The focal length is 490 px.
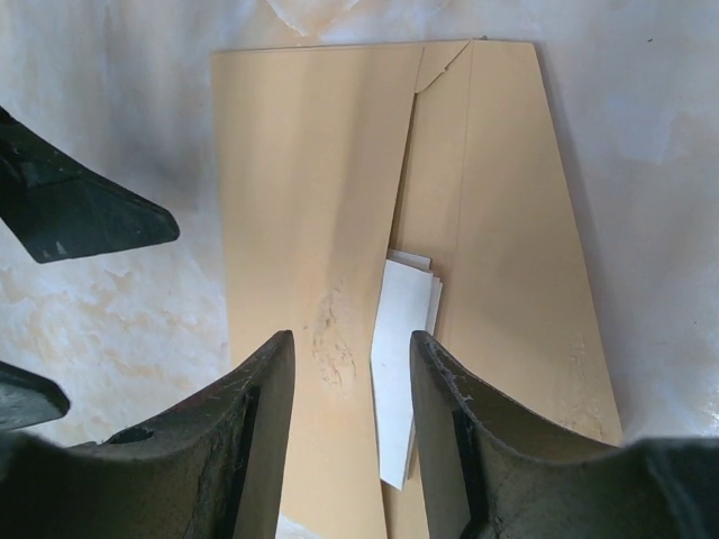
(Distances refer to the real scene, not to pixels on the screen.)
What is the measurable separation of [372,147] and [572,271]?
76 mm

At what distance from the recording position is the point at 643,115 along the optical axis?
123 mm

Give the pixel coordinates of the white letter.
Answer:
(401, 337)

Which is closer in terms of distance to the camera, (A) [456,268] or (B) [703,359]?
(B) [703,359]

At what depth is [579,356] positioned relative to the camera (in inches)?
5.85

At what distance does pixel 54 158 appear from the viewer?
0.195 metres

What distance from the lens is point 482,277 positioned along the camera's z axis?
0.521 ft

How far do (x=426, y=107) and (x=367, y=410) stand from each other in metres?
0.121

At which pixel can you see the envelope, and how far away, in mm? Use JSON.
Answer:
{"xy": [316, 190], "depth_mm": 185}

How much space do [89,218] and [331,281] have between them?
0.108 m

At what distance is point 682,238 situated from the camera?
4.96 inches

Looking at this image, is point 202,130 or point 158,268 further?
point 158,268

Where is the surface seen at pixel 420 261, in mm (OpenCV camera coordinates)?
(21, -3, 170)

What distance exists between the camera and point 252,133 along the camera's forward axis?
0.636ft

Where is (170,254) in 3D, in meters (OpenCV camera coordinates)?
(-0.095, -0.008, 0.244)

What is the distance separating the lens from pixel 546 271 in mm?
147

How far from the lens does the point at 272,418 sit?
0.104 meters

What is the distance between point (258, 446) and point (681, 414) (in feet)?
0.399

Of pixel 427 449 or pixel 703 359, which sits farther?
pixel 703 359
